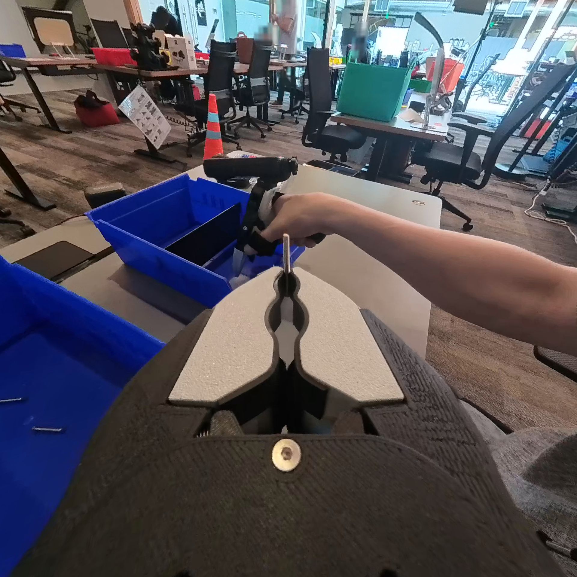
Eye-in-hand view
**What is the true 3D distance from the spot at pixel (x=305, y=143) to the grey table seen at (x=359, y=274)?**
~221.2 cm

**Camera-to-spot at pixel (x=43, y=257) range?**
That's 44.9 cm.

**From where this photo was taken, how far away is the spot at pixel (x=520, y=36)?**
Close to 408.2 cm.

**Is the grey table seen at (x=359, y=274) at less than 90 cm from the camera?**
yep

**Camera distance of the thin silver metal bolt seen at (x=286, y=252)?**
I'd say 13.3 cm.

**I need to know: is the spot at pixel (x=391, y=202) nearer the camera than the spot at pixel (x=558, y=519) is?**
nope

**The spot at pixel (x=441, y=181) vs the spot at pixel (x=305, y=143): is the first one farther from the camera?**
nope

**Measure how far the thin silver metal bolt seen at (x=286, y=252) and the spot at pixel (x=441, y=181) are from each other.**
I get 223.7 cm.

